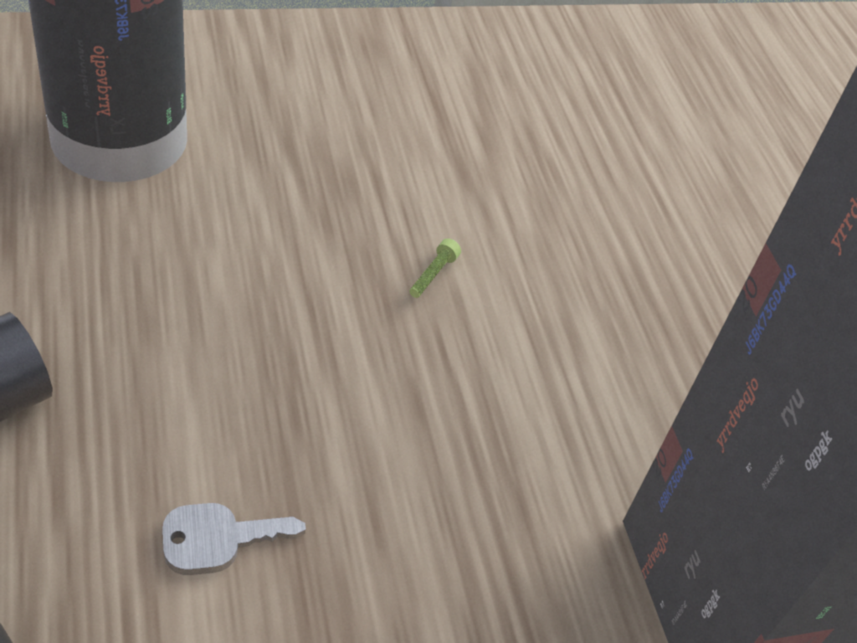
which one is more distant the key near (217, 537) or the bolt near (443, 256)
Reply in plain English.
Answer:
The bolt is the more distant one.
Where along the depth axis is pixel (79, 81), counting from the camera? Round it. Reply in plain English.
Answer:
About 35 cm from the camera.
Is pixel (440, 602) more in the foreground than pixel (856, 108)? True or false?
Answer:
False.
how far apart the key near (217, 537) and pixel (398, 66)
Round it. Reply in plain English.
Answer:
Close to 22 cm.
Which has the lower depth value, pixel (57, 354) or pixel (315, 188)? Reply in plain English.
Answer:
That would be pixel (57, 354).
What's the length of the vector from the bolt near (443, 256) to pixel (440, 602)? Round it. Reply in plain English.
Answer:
They're about 12 cm apart.
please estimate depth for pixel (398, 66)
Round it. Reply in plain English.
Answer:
45 cm or so.
